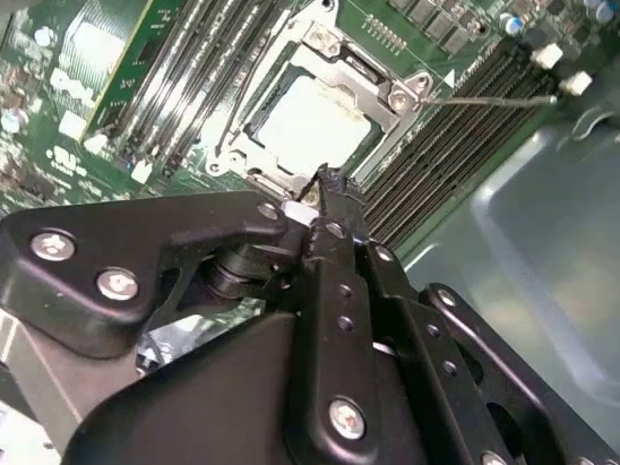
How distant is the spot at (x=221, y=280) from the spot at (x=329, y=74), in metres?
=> 0.126 m
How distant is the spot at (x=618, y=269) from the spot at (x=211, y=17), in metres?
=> 0.185 m
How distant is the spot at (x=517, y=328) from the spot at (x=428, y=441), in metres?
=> 0.123 m
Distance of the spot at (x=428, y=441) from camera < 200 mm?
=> yep
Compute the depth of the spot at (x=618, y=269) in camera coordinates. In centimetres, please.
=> 15.9 cm
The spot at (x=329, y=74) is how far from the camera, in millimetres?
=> 198 mm
